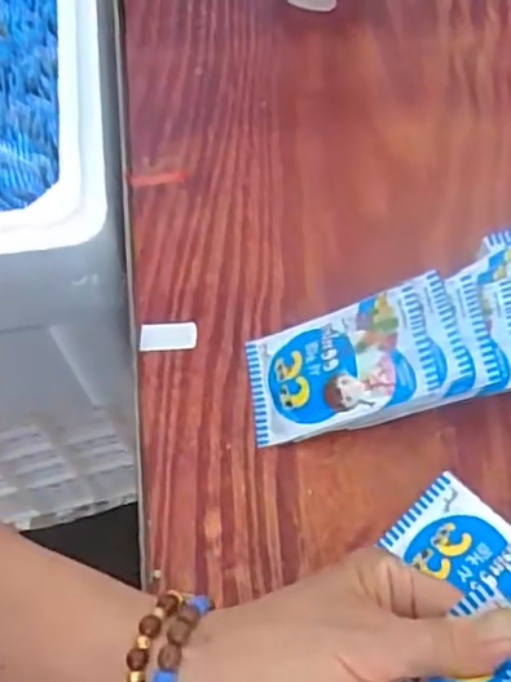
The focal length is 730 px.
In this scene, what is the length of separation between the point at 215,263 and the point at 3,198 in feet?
0.46

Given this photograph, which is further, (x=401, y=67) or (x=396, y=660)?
(x=401, y=67)

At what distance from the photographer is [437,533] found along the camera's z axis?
354mm

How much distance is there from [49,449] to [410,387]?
1.978 feet

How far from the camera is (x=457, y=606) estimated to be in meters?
0.27

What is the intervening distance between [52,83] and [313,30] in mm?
193

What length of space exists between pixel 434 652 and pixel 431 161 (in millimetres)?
341

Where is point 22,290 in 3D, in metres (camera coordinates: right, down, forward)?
(-0.146, -0.031, 0.491)

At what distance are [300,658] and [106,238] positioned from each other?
307 millimetres

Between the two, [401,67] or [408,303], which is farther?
[401,67]

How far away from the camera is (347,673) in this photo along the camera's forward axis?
252 millimetres

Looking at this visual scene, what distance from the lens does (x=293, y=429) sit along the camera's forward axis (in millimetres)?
398

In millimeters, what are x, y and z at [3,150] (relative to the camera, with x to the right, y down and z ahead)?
(-158, -120, 493)

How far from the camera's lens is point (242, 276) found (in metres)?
0.46

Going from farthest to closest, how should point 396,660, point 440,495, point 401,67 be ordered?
point 401,67, point 440,495, point 396,660

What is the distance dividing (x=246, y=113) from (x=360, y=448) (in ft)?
0.86

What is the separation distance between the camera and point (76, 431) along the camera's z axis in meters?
0.86

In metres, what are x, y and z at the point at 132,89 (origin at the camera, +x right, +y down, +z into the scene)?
(-0.086, -0.179, 0.549)

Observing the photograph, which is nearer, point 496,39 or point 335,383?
point 335,383

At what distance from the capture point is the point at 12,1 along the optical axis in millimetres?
625

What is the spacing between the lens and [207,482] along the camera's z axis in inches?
15.52

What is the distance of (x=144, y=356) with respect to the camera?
431mm

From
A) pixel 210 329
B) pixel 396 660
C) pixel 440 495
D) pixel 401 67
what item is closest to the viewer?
pixel 396 660
